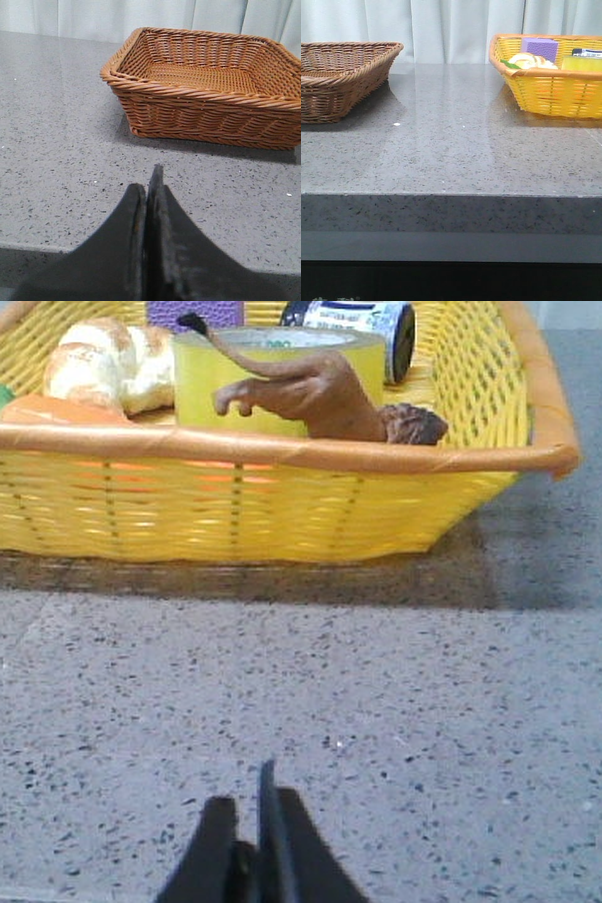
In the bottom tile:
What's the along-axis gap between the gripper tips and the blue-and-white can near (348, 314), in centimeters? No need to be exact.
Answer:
roughly 43 centimeters
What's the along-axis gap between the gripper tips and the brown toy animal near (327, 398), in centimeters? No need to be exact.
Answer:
roughly 23 centimeters
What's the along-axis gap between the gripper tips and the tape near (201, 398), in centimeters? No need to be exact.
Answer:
roughly 28 centimeters
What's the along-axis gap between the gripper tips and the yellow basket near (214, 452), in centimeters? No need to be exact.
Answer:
roughly 16 centimeters
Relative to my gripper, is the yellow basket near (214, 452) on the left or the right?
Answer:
left
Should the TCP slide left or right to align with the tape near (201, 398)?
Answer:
left
